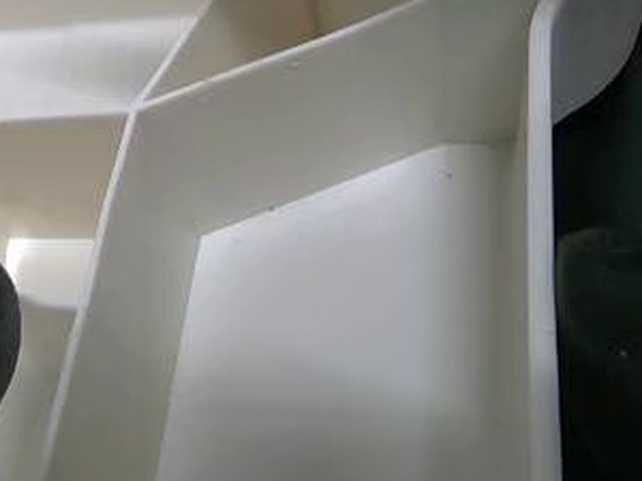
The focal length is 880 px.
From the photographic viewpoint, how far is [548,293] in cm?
9.5

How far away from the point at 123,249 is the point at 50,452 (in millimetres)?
34

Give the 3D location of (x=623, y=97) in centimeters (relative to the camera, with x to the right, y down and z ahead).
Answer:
(5.1, -2.5, 15.7)

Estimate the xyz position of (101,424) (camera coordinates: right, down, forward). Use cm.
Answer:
(-3.1, 2.6, 12.1)

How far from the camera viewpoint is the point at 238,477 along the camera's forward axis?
13.4 cm

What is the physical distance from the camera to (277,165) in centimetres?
14.9

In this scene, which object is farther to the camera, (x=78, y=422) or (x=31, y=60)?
(x=31, y=60)

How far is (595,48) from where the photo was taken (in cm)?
13.8

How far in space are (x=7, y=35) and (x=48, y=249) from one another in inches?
2.82

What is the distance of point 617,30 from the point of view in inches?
5.46

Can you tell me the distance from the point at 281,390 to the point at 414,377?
0.069ft

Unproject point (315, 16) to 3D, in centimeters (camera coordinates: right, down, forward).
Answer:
(-0.1, -4.0, 15.4)

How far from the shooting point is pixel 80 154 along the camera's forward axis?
0.463 feet

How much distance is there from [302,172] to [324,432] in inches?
1.75

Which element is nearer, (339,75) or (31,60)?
(339,75)

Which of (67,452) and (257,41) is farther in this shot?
(257,41)

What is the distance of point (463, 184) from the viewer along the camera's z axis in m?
0.150

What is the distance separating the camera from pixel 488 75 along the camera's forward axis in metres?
0.138

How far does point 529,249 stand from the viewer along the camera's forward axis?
0.099 meters

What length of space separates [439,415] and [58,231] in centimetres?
7.4

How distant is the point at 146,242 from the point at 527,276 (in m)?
0.064
